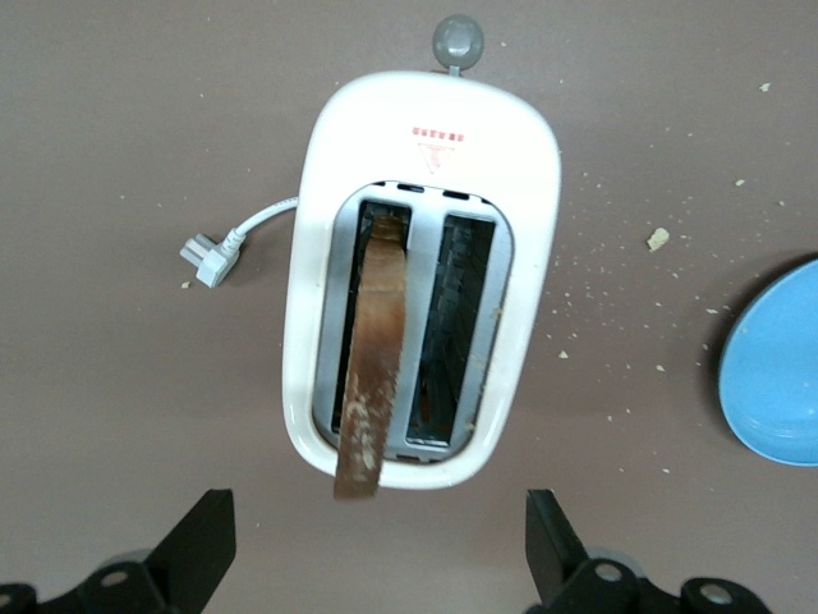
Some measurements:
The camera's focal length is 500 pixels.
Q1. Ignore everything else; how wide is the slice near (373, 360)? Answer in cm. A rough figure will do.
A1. About 2 cm.

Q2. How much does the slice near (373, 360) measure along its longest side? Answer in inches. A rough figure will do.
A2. Maybe 5 in.

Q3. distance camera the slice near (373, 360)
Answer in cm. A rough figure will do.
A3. Around 18 cm.

